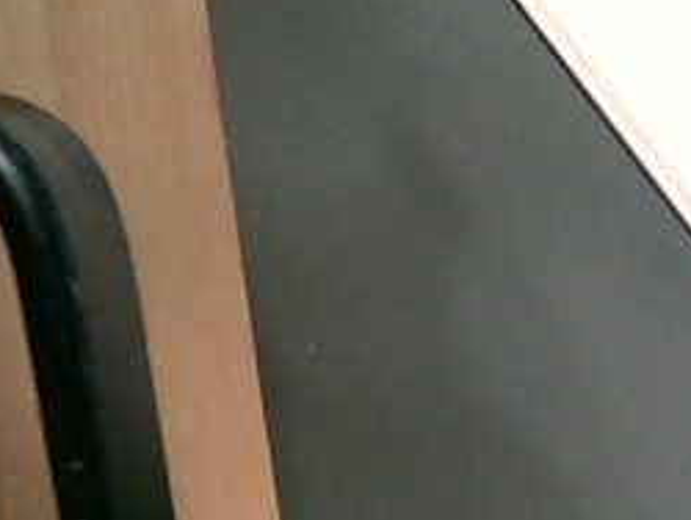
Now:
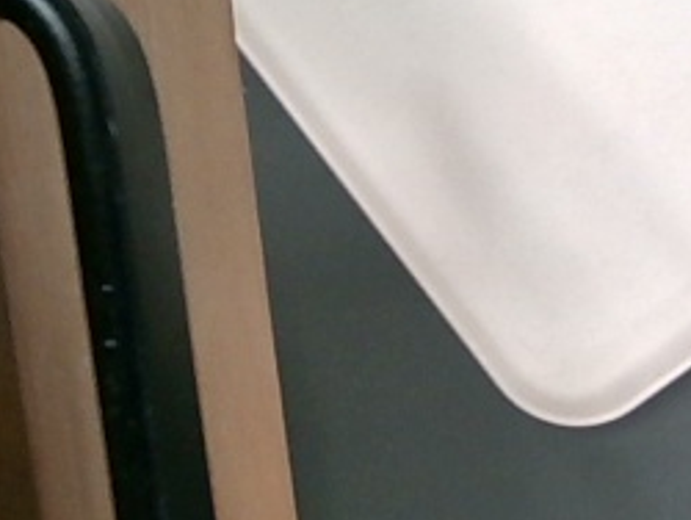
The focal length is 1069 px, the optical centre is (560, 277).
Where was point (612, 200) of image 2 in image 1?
out of view
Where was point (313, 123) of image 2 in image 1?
[620, 116]
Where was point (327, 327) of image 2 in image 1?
[624, 333]
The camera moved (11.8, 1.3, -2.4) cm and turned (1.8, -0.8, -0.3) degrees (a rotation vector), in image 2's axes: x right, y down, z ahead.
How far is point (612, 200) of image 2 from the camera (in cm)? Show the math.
Same point in image 1: out of view, so can't triangulate
Estimated depth: about 38.1 cm
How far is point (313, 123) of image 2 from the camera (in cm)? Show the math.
Same point in image 1: (620, 116)
Lens distortion: small
Corrected for the turn = (620, 116) rotated by (-1.8, 0.8, 0.3) degrees = (635, 150)
Parallax in x = 635 - 313 = 322 px
Pixels from centre = 635 - 560 = 75 px
Depth = (focal length * move right - pixels from centre * move ahead) / parallax = (1069 * 11.8 - 75 * (-2.4)) / 322 = (12614.2 - (-180)) / 322 = 12794.2 / 322 = 39.7 cm
